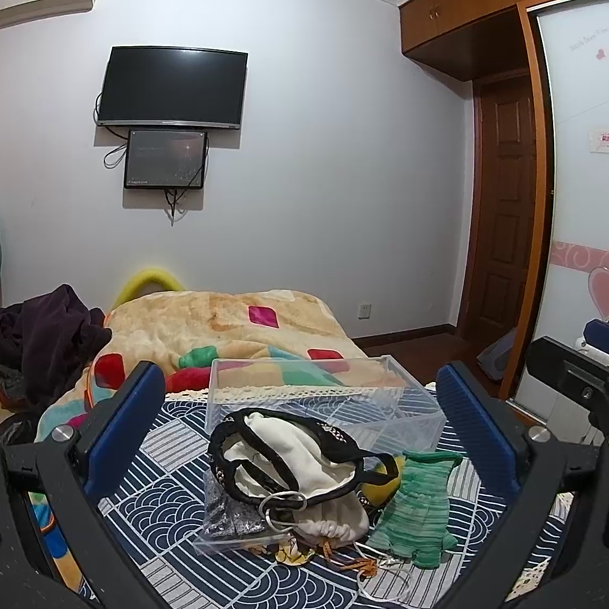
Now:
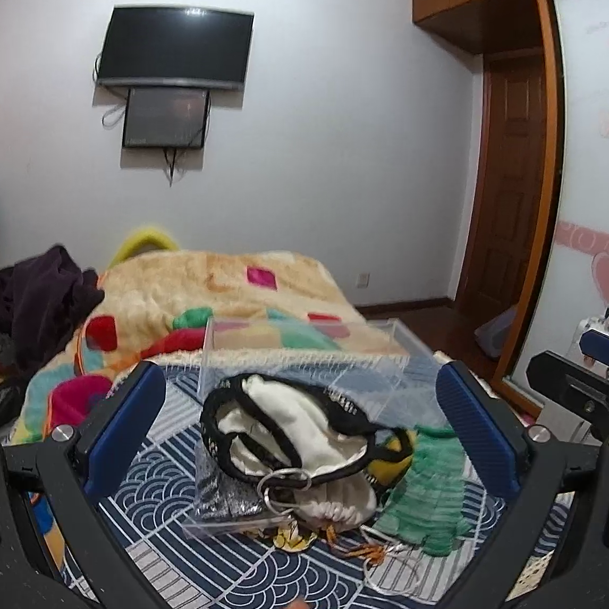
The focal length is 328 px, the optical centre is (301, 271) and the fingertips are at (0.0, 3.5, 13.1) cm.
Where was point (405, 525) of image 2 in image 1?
[396, 540]
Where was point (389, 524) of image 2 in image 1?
[381, 540]
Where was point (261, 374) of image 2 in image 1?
[262, 410]
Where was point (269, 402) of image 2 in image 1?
[269, 434]
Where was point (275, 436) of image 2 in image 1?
[274, 463]
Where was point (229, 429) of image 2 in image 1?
[234, 458]
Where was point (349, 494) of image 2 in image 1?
[343, 514]
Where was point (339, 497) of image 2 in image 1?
[334, 516]
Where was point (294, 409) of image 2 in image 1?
[291, 441]
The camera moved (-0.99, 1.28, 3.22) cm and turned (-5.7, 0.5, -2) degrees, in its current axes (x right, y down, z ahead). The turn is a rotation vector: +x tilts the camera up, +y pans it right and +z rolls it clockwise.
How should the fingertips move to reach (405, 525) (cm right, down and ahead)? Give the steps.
In image 1: (396, 540)
Lens distortion: too large to triangulate
Depth ≈ 18.5 cm
Right of the camera ≈ 7.9 cm
Down from the camera ≈ 19.3 cm
From the fingertips = (right, down, depth) − fingertips = (7.9, 19.3, 18.5) − (0.0, 3.5, 13.1) = (7.9, 15.8, 5.4) cm
Between the fingers? no
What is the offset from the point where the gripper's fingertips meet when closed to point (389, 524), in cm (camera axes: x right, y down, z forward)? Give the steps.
In image 1: (381, 540)
Lens distortion: too large to triangulate
Depth ≈ 18.7 cm
Right of the camera ≈ 6.7 cm
Down from the camera ≈ 19.1 cm
From the fingertips = (right, down, depth) − fingertips = (6.7, 19.1, 18.7) − (0.0, 3.5, 13.1) = (6.7, 15.6, 5.6) cm
Between the fingers? no
